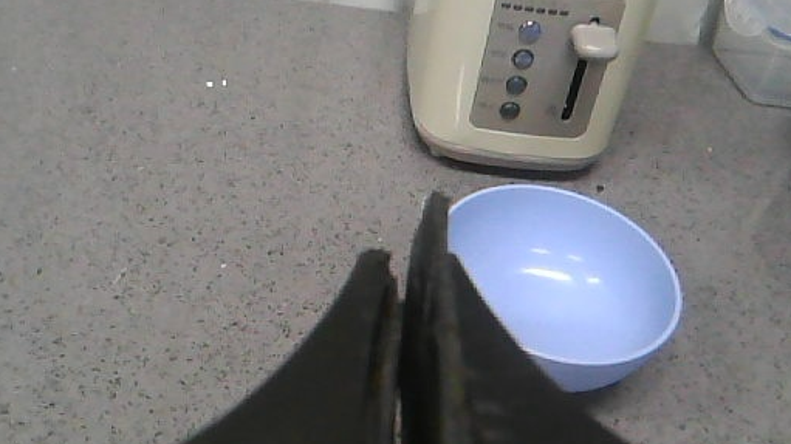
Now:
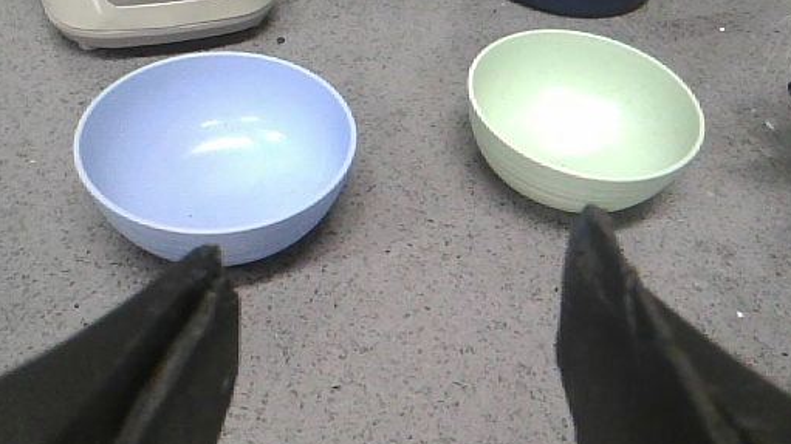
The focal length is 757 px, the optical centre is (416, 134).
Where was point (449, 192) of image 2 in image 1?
[754, 388]
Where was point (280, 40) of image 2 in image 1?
[600, 188]
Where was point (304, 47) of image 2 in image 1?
[621, 200]
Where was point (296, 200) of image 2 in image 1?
[600, 346]
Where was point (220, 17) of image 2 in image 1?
[555, 156]
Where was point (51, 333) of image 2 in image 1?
hidden
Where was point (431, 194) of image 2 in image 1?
[733, 383]
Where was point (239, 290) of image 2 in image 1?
hidden
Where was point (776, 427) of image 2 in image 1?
on the gripper
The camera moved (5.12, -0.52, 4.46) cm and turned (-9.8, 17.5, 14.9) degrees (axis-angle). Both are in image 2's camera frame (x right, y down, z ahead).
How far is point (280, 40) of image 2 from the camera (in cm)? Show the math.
Same point in image 1: (600, 188)
Lens distortion: small
With the camera's turn undone = (600, 188) rotated by (9.8, -17.5, -14.9) degrees = (358, 40)
Parallax in x = 358 - 280 = 78 px
Pixels from centre = 358 - 416 = -58 px
Depth = (focal length · move right - pixels from centre · move ahead) / parallax = (757 · 5.12 - (-58) · 4.46) / 78 = (3875.84 - (-258.68)) / 78 = 4134.52 / 78 = 53.0 cm
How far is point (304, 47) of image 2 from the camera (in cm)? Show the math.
Same point in image 1: (621, 200)
Lens distortion: small
With the camera's turn undone = (621, 200) rotated by (9.8, -17.5, -14.9) degrees = (380, 47)
Parallax in x = 380 - 304 = 76 px
Pixels from centre = 380 - 416 = -36 px
Depth = (focal length · move right - pixels from centre · move ahead) / parallax = (757 · 5.12 - (-36) · 4.46) / 76 = (3875.84 - (-160.56)) / 76 = 4036.4 / 76 = 53.1 cm
